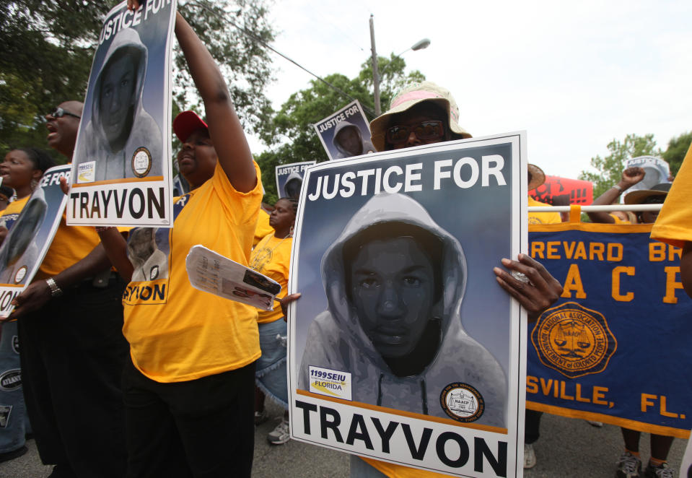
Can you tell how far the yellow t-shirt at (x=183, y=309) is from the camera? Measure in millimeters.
1196 mm, roughly.
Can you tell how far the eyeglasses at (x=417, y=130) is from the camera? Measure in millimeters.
1205 mm, roughly.
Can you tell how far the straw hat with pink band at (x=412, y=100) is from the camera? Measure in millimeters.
1193 mm, roughly.
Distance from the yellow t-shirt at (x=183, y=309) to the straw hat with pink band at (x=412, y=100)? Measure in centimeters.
Roughly 83.7 cm.
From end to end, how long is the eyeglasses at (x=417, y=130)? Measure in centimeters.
Around 15.7 cm, longest side.
